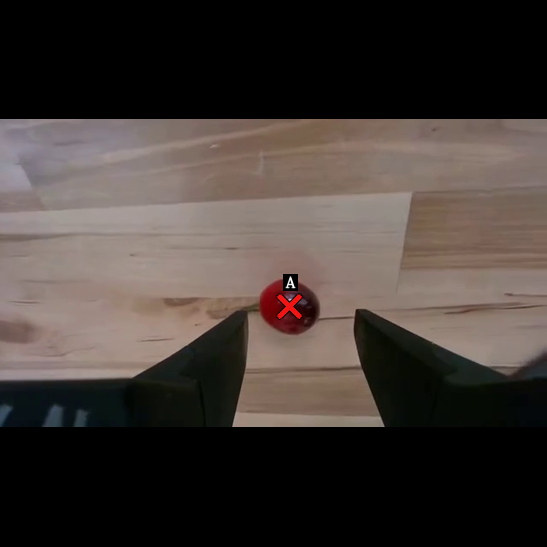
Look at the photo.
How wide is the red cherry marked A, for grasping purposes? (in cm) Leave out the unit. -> 2.3
